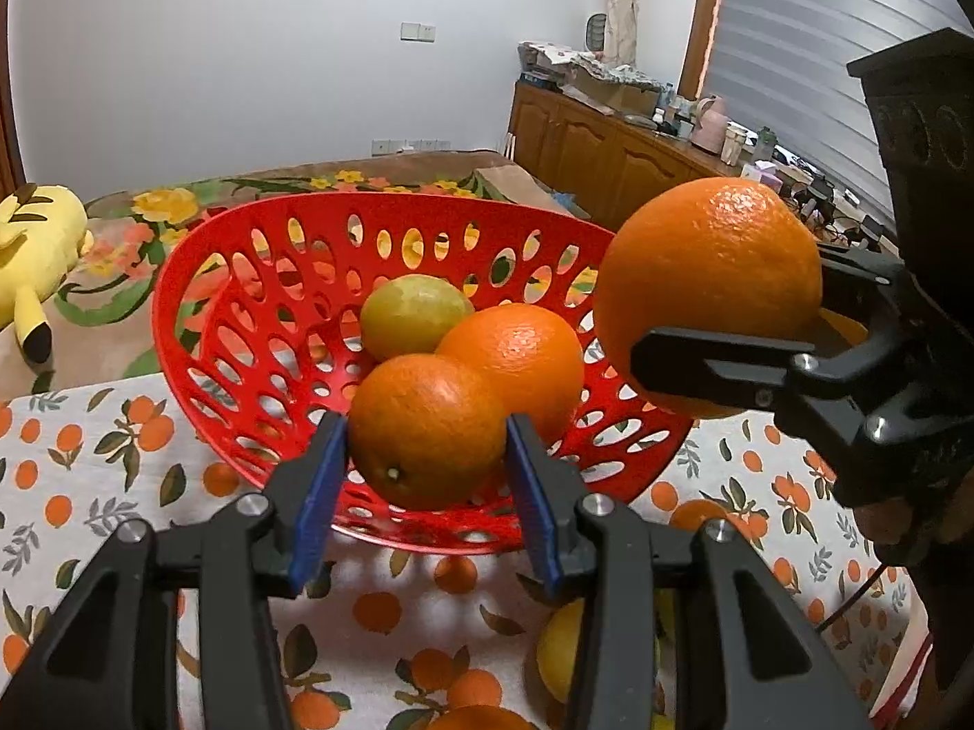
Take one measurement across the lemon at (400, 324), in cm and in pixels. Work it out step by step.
True span ≈ 6.2 cm
Endpoints: (370, 354), (445, 280)
Span in the image = √((445 − 370)² + (354 − 280)²) = 105 px
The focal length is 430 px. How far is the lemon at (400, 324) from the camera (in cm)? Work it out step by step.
Depth = focal length × true span ÷ span in the image = 430 × 6.2 ÷ 105 = 25.4 cm
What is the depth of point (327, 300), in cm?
26.4
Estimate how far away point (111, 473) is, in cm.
17.5
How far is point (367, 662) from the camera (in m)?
0.13
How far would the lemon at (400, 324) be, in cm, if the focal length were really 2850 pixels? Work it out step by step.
Depth = focal length × true span ÷ span in the image = 2850 × 6.2 ÷ 105 = 168.3 cm
